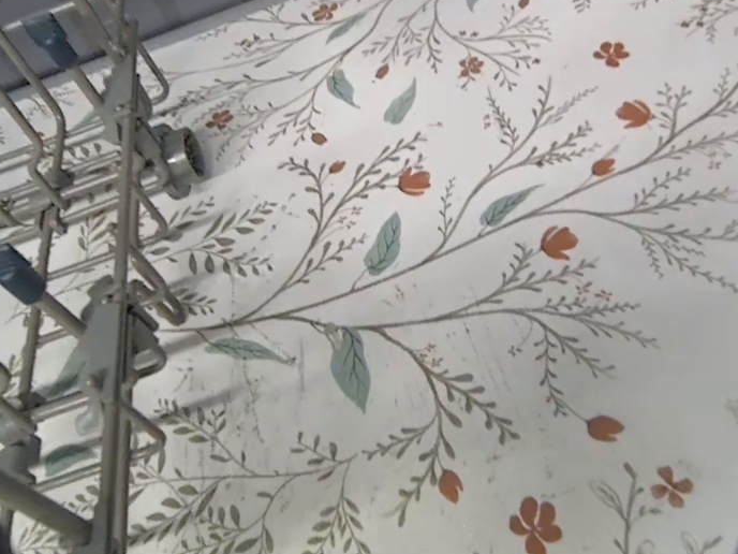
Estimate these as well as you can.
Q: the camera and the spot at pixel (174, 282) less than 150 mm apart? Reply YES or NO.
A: NO
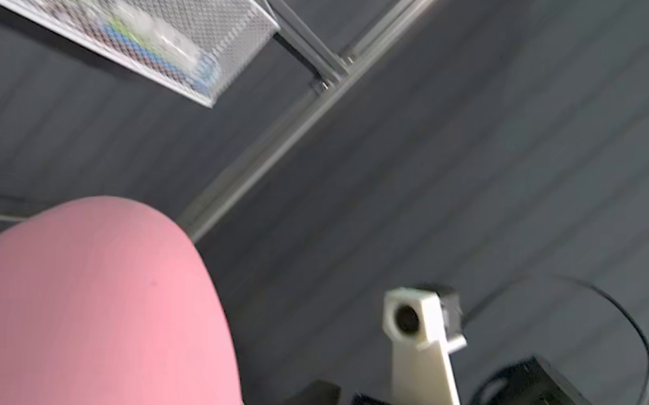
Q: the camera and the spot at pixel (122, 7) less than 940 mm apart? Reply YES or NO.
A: YES
